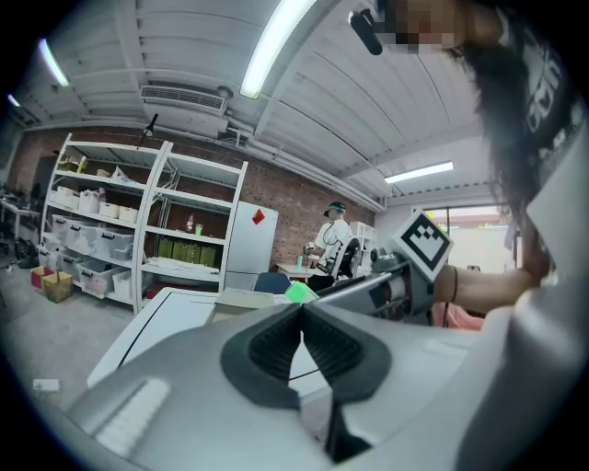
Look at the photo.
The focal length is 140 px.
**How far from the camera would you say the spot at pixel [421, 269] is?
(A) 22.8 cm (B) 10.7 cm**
B

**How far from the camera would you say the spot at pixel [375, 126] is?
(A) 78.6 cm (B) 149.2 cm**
B

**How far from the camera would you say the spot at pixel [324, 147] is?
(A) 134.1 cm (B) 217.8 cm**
B

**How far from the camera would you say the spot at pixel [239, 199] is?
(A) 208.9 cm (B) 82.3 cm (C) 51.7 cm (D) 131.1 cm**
A

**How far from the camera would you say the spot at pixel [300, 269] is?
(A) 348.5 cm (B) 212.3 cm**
B

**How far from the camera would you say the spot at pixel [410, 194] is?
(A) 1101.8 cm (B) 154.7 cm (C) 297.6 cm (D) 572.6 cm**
C

